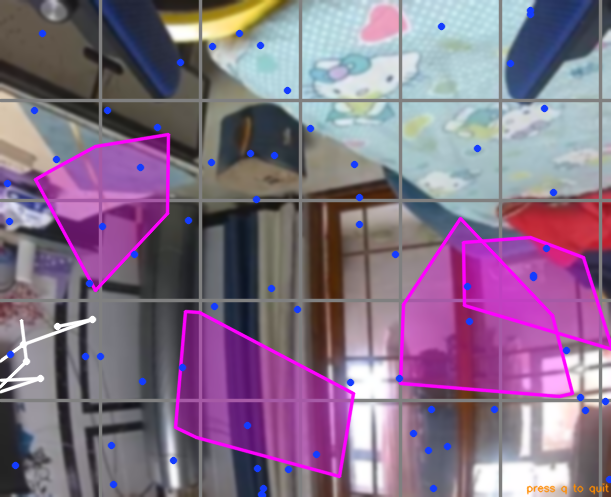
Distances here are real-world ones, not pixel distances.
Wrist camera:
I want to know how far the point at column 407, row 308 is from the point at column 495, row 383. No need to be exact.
0.6 m
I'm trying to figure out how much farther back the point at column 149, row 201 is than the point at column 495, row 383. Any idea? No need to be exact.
0.6 m
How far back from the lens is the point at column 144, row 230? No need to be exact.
2.4 m
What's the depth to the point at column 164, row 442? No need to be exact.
2.1 m
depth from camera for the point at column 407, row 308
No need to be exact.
2.1 m
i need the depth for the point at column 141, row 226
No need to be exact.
2.5 m
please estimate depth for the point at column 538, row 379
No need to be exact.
1.7 m
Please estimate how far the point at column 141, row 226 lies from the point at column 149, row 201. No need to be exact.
0.2 m
